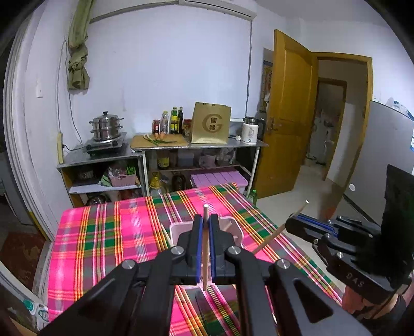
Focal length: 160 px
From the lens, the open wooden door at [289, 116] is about 1452 millimetres away.
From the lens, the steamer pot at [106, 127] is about 1019 millimetres away.
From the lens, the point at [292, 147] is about 1683 millimetres away.
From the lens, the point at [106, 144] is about 998 millimetres away.
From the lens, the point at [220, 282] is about 67 millimetres away.
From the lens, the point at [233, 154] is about 1708 millimetres away.
